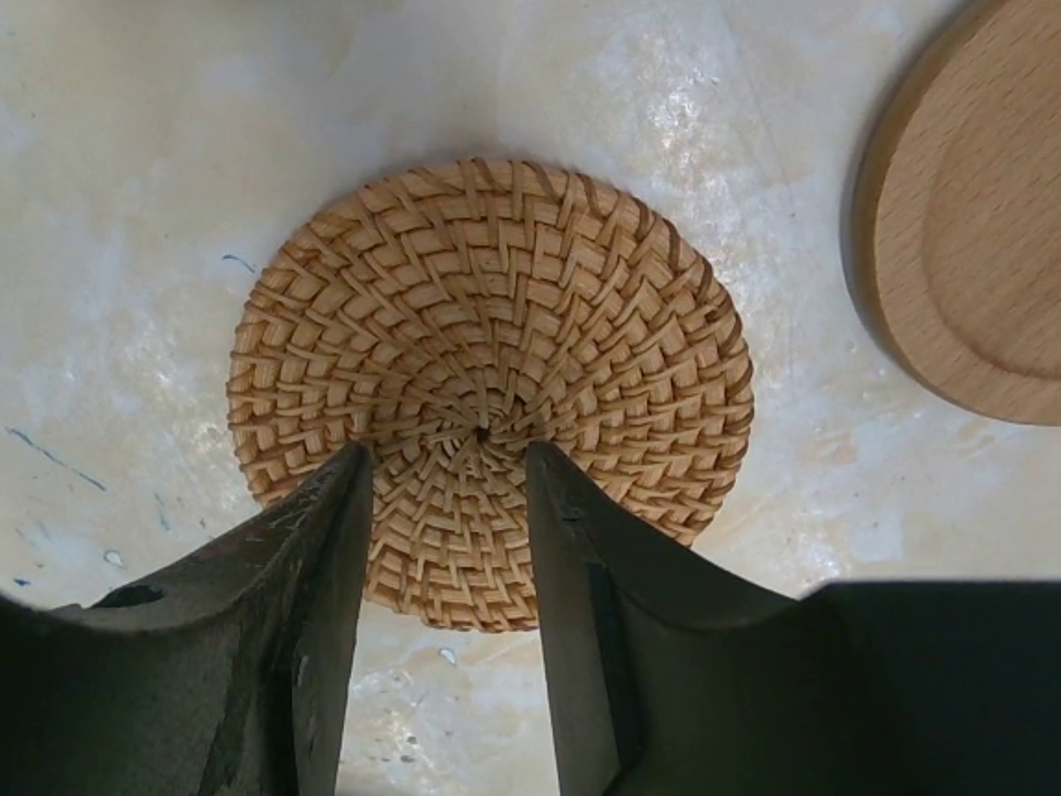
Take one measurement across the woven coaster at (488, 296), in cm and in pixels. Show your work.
True size ≈ 10.5 cm
Edge pixels: (263, 507), (709, 266)
Size in pixels = √((709 − 263)² + (507 − 266)²) = 507 px
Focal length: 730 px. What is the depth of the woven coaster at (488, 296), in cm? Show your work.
Depth = focal length × true size / size in pixels = 730 × 10.5 / 507 = 15.1 cm
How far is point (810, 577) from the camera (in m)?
0.169
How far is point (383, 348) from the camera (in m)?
0.144
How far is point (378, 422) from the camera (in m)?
0.150
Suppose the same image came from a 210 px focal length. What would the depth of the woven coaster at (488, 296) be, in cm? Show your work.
Depth = focal length × true size / size in pixels = 210 × 10.5 / 507 = 4.3 cm
